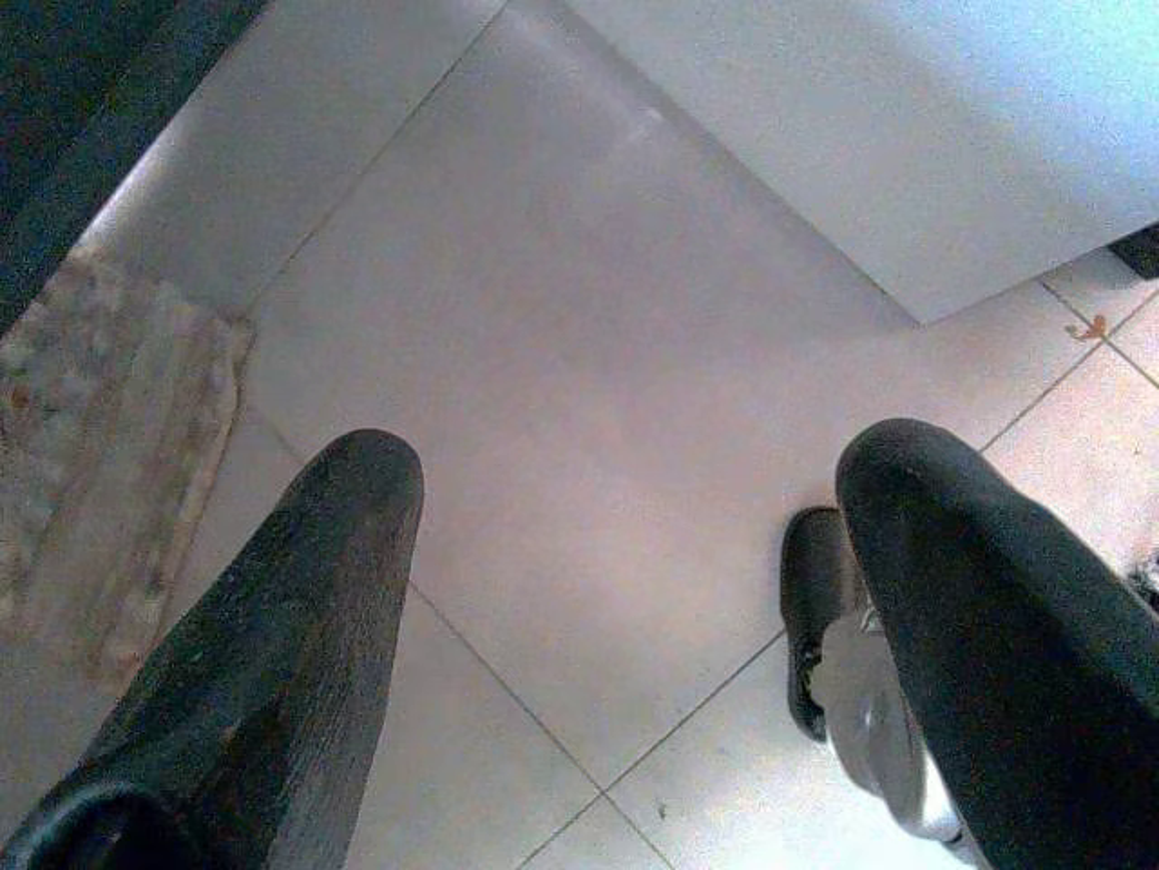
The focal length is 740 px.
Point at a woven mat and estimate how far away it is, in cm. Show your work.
Pixel: (91, 472)
Opposite edges: (28, 646), (150, 280)
Span in the image = √((150 - 28)² + (646 - 280)²) = 386 px
True span ≈ 36.8 cm
Depth = focal length · true span / span in the image = 740 · 36.8 / 386 = 70.5 cm
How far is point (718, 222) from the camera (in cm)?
63.6
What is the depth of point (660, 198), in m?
0.645
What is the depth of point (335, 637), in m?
0.068
